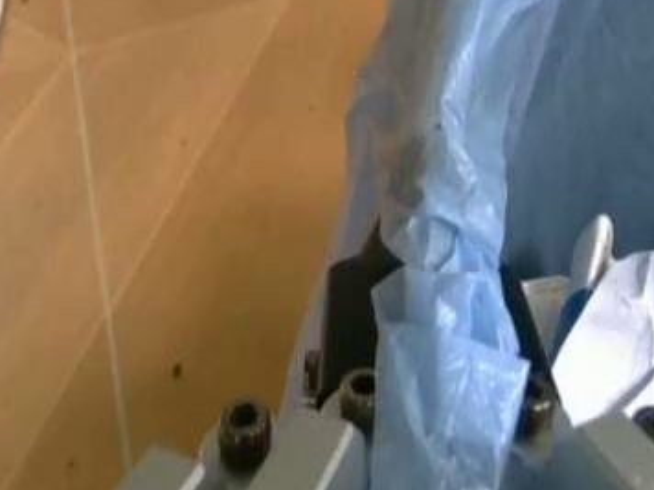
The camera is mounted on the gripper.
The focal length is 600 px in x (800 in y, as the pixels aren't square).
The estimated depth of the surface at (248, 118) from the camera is 52.6 cm.
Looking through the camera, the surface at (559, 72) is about 17.7 cm away.
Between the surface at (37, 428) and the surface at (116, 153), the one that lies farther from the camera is the surface at (116, 153).
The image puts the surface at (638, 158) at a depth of 19.0 cm.
